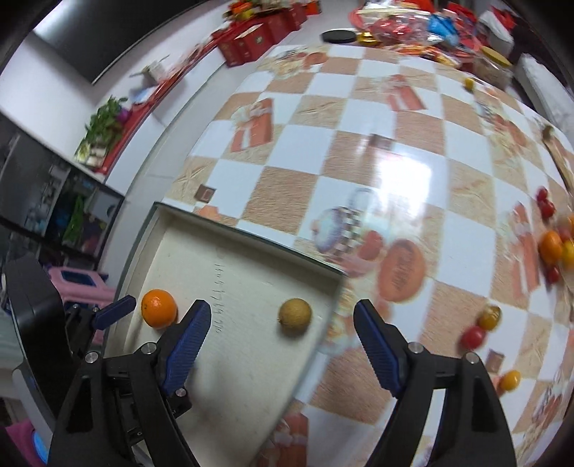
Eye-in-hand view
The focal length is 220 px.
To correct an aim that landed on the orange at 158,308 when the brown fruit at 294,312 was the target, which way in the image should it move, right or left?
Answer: right
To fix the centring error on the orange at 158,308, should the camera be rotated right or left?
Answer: left
